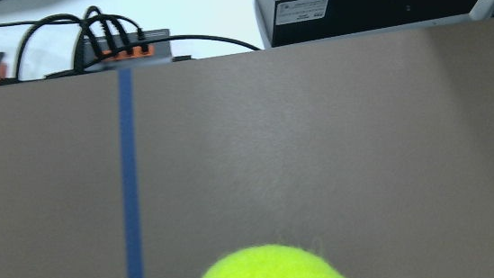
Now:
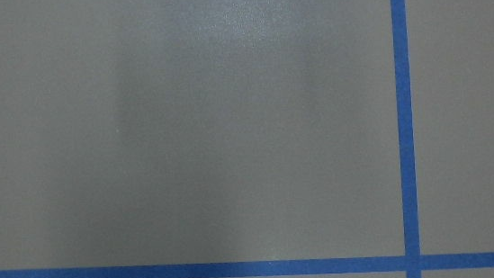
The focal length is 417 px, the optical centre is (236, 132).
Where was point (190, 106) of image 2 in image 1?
out of view
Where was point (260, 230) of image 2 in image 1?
out of view
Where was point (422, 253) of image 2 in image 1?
out of view
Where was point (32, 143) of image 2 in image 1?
out of view
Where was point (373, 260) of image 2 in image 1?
out of view
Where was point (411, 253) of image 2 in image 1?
out of view
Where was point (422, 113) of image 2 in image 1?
out of view
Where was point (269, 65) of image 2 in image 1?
out of view
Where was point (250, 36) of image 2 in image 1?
out of view
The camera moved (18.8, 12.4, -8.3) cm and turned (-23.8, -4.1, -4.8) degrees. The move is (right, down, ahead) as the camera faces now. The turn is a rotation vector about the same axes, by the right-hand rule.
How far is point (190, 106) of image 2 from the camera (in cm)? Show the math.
In image 1: out of view, so can't triangulate
Estimated depth ≈ 28.8 cm
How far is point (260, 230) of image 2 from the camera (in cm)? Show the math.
In image 1: out of view, so can't triangulate
Estimated depth ≈ 28.1 cm
